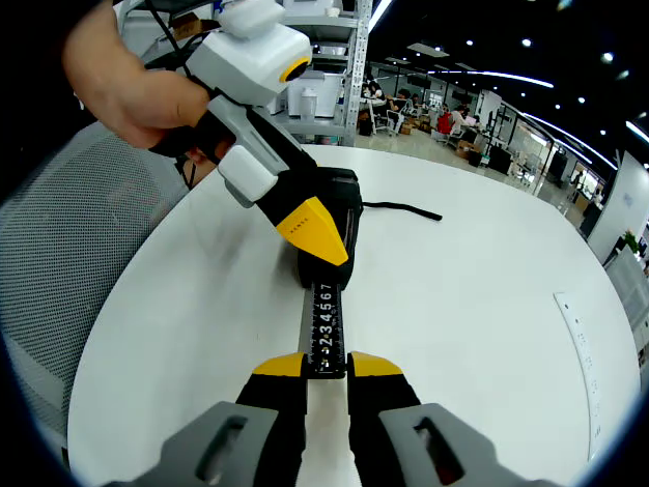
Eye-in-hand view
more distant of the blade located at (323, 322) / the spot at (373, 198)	The spot at (373, 198).
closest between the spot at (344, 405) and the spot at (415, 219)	The spot at (344, 405).
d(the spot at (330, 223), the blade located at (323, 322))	3 inches.
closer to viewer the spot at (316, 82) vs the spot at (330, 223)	The spot at (330, 223).
